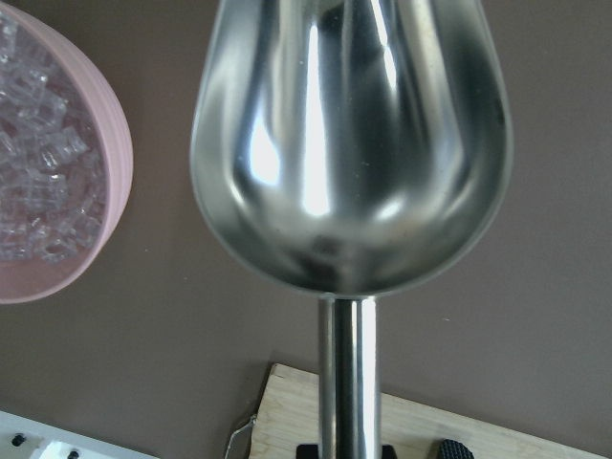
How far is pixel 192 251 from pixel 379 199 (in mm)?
270

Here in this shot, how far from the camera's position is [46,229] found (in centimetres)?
34.1

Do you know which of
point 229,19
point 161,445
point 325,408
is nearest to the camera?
point 325,408

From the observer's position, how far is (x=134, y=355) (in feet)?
1.42

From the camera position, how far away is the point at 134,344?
0.43 metres

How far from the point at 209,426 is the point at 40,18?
0.39m

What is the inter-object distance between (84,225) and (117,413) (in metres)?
0.24

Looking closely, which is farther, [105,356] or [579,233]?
[105,356]

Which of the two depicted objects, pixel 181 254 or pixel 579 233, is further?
pixel 181 254

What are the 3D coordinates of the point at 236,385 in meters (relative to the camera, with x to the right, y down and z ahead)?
(-0.069, 0.154, 0.432)

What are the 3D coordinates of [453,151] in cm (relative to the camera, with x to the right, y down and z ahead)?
(5.5, -2.9, 16.7)

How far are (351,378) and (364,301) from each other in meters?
0.02

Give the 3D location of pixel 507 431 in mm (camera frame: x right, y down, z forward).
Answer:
(186, 190, 411)

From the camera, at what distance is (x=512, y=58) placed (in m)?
0.30

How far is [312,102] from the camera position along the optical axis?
5.85 inches

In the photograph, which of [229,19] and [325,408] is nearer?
[325,408]

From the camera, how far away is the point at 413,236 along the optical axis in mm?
148

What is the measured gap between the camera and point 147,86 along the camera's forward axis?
13.29 inches

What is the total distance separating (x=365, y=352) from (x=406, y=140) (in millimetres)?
74

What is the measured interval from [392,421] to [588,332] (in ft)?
0.61

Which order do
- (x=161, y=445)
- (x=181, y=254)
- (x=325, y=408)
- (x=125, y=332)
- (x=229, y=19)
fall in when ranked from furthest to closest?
(x=161, y=445) > (x=125, y=332) > (x=181, y=254) > (x=229, y=19) > (x=325, y=408)

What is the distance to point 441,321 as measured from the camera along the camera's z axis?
0.38 meters

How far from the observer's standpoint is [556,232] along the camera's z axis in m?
0.34
